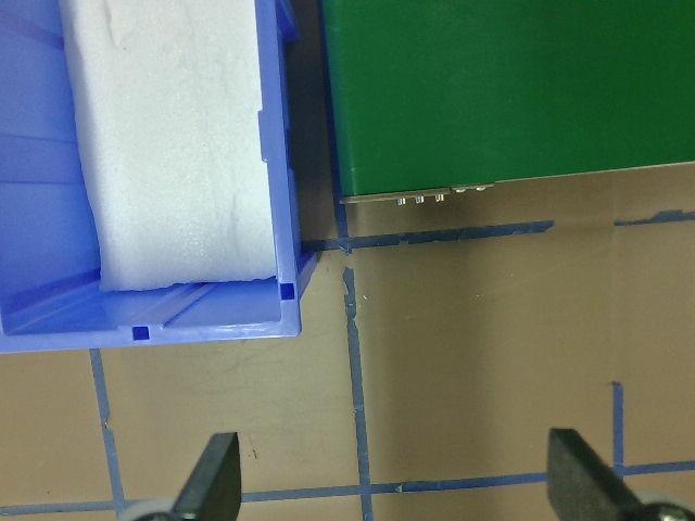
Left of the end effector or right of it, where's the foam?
left
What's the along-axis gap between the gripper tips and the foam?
roughly 256 mm
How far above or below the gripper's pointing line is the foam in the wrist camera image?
up: 176 mm
